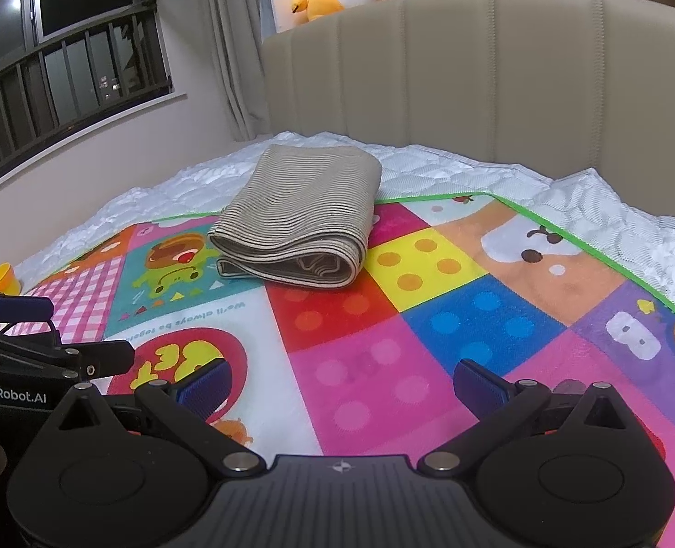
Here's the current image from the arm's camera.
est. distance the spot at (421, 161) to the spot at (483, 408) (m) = 0.515
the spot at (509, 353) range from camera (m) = 0.210
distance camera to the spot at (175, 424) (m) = 0.066
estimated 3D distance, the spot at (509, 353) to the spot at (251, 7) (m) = 1.820
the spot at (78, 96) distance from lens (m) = 1.136
